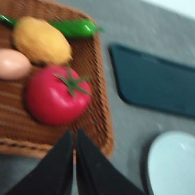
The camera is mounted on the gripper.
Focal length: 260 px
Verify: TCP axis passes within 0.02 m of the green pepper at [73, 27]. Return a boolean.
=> true
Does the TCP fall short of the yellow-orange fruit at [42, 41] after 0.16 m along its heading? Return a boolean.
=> true
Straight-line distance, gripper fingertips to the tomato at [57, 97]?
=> 0.183 m
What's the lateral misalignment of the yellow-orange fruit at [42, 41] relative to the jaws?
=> 0.048 m left
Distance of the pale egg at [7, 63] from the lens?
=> 0.345 m
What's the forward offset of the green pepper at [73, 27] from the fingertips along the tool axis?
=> 0.328 m
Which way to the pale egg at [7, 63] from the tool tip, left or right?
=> left
